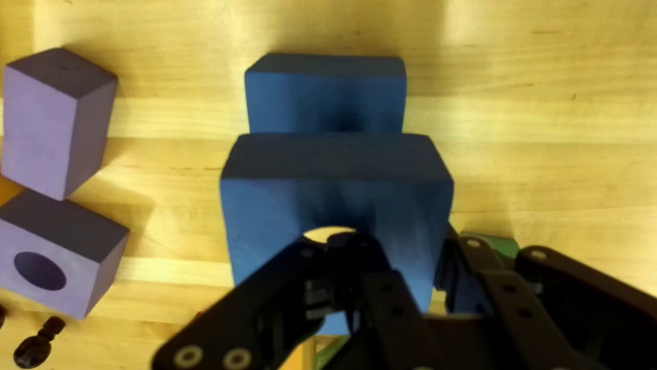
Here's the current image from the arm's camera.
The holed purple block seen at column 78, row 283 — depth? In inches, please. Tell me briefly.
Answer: Close to 10.5 inches.
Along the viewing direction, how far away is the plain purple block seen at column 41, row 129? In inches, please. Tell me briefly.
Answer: It's about 7.9 inches away.
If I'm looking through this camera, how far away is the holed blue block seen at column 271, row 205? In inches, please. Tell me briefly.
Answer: Roughly 5.1 inches.
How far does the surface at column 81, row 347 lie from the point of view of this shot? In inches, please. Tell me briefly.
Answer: Estimated at 15.0 inches.
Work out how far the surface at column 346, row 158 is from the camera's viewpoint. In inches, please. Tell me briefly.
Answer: About 5.3 inches.
